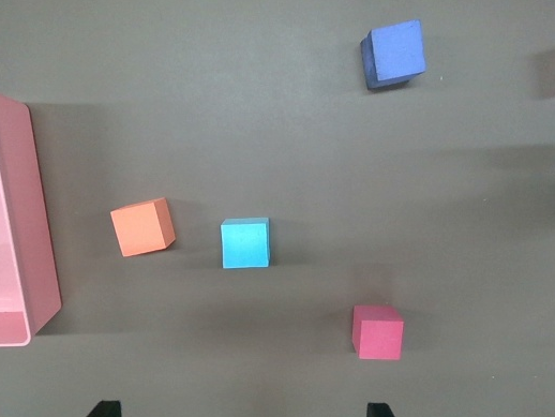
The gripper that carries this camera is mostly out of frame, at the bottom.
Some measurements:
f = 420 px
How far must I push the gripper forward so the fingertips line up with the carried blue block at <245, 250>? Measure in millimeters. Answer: Something like 385 millimeters.
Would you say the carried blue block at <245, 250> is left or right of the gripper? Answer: Going by the photo, left.
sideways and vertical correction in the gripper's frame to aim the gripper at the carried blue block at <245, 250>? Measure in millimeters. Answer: Move 25 millimeters left and 35 millimeters up.
